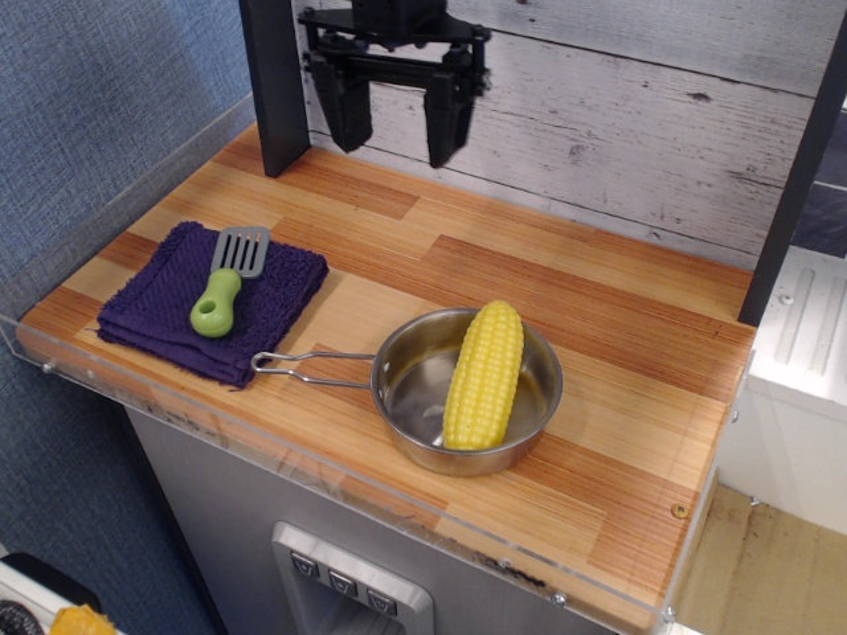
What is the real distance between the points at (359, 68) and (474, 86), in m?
0.062
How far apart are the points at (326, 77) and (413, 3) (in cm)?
5.8
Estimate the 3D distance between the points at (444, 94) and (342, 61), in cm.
6.2
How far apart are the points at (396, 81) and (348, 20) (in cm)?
3.7
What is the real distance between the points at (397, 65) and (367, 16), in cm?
2.7
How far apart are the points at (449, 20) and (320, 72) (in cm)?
6.8
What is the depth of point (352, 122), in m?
0.426
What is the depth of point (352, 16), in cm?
37.8
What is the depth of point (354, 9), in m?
0.375
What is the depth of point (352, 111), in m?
0.424
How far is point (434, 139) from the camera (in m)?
0.395
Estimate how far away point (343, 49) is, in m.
0.409
